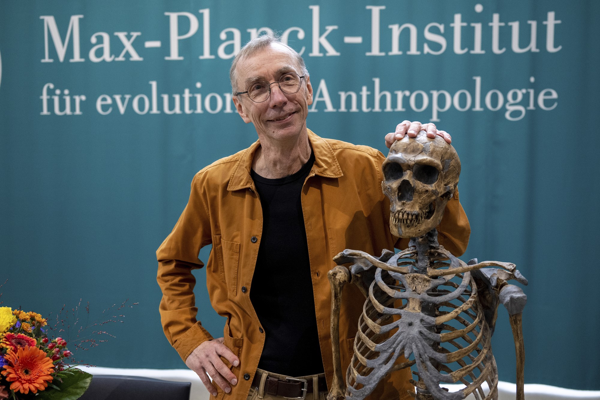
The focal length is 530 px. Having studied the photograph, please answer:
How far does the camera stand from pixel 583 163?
2.47 meters

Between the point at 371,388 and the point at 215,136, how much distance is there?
1805 mm

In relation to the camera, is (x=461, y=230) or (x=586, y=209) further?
(x=586, y=209)

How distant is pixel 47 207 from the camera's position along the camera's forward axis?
2809 mm

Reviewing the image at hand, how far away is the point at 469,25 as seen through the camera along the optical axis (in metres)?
2.46

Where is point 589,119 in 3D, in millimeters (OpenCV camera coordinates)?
(1342, -373, 2447)

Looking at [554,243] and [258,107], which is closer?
[258,107]

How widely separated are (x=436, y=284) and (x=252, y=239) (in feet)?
2.09

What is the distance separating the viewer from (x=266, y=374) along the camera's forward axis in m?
1.62

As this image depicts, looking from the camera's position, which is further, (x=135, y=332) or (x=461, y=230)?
(x=135, y=332)

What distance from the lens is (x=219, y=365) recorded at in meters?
1.70

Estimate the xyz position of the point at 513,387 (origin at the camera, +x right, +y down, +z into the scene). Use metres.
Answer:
(1.04, 0.92, 2.58)

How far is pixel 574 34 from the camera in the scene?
7.91 ft

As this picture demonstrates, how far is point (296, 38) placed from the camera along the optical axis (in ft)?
8.43

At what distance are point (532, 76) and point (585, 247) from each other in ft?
2.76

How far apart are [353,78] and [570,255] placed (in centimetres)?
134

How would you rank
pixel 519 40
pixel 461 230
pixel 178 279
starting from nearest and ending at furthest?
1. pixel 461 230
2. pixel 178 279
3. pixel 519 40

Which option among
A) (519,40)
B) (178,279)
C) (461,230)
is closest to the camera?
(461,230)

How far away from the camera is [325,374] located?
1.59m

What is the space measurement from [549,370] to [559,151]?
1.06 m

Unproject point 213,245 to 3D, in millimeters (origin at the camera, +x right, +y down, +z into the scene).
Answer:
(-294, 157, 1799)

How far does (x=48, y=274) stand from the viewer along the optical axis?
111 inches

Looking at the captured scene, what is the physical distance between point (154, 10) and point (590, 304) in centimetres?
258
